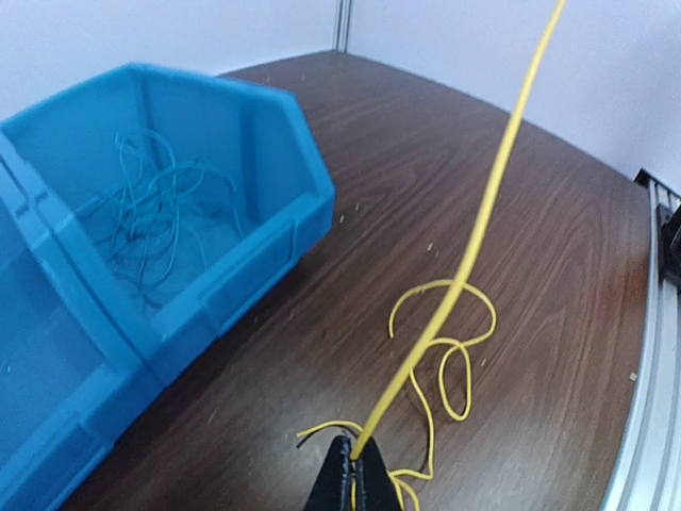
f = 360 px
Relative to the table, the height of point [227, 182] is 34 mm.
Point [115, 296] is 80 mm above the table.
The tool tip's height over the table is 86 mm.
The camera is 189 mm above the table.
